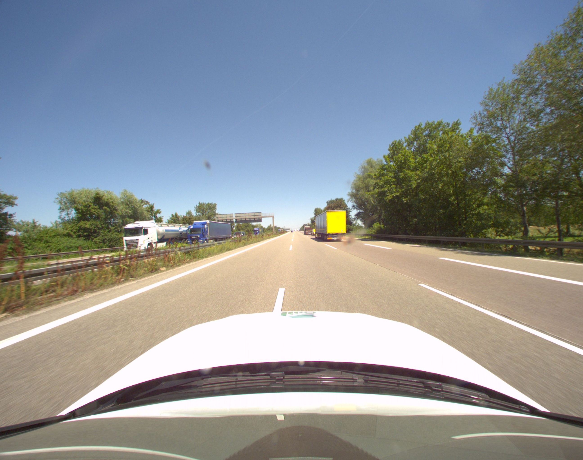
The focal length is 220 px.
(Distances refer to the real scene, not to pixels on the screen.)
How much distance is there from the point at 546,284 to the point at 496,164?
14990mm

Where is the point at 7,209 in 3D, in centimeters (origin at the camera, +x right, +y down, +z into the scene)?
(-3096, -206, 2345)

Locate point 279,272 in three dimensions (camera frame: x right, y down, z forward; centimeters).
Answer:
(-60, 161, 807)

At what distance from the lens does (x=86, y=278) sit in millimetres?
6568

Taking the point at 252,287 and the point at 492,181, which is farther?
the point at 492,181

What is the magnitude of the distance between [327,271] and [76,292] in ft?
25.0

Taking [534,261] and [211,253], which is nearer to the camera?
[534,261]

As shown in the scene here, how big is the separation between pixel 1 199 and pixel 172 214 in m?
30.4

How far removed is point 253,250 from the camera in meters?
18.2

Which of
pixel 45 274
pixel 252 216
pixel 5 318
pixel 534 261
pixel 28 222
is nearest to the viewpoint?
pixel 5 318

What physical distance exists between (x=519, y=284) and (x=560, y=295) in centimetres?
101

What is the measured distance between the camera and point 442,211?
19247 mm

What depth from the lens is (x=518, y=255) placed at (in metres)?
10.9

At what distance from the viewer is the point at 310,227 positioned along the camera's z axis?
78.8 m

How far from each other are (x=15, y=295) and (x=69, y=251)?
3217 cm

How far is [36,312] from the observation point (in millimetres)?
4667

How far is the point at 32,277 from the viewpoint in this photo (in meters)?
5.66

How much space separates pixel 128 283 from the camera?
289 inches

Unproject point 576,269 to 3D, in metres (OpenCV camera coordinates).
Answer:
(9.22, 1.34, 7.17)

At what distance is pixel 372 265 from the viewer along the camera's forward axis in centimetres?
924

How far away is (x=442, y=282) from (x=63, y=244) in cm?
4015

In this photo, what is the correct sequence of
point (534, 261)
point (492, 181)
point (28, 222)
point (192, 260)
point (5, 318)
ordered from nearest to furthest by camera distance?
point (5, 318) < point (534, 261) < point (192, 260) < point (492, 181) < point (28, 222)

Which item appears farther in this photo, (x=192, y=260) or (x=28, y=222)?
(x=28, y=222)
